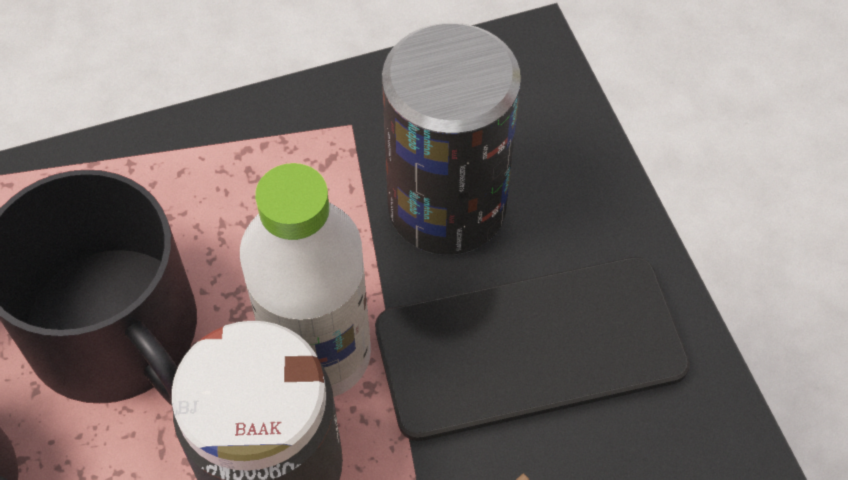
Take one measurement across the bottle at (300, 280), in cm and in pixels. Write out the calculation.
Real size ≈ 5.3 cm
Edge pixels: (246, 285), (364, 275)
Size in the image = √((364 - 246)² + (285 - 275)²) = 118 px
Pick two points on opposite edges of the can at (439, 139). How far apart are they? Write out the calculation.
Real size ≈ 6.3 cm
Edge pixels: (385, 139), (513, 139)
Size in the image = 513 - 385 = 128 px
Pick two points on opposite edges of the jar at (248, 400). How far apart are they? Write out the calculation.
Real size ≈ 7.0 cm
Edge pixels: (172, 400), (333, 400)
Size in the image = 333 - 172 = 161 px
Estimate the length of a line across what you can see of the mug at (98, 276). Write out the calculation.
Real size ≈ 11.8 cm
Edge pixels: (98, 170), (98, 403)
Size in the image = 403 - 170 = 233 px
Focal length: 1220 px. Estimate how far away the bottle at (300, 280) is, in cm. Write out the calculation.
Depth = focal length × real size / size in the image = 1220 × 5.3 / 118 = 54.8 cm
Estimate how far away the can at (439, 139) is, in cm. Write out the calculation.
Depth = focal length × real size / size in the image = 1220 × 6.3 / 128 = 60.0 cm
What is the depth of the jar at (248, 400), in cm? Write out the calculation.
Depth = focal length × real size / size in the image = 1220 × 7.0 / 161 = 53.0 cm
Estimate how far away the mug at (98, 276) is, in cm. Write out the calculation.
Depth = focal length × real size / size in the image = 1220 × 11.8 / 233 = 61.8 cm
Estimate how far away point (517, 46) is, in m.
0.741
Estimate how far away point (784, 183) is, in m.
1.426
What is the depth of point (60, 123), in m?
1.469
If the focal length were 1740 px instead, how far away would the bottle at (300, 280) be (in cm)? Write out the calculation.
Depth = focal length × real size / size in the image = 1740 × 5.3 / 118 = 78.2 cm
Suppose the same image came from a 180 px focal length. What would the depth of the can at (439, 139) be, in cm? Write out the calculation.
Depth = focal length × real size / size in the image = 180 × 6.3 / 128 = 8.9 cm
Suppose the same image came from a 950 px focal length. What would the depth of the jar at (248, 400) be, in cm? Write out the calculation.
Depth = focal length × real size / size in the image = 950 × 7.0 / 161 = 41.3 cm
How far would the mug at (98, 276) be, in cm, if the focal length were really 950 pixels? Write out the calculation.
Depth = focal length × real size / size in the image = 950 × 11.8 / 233 = 48.1 cm
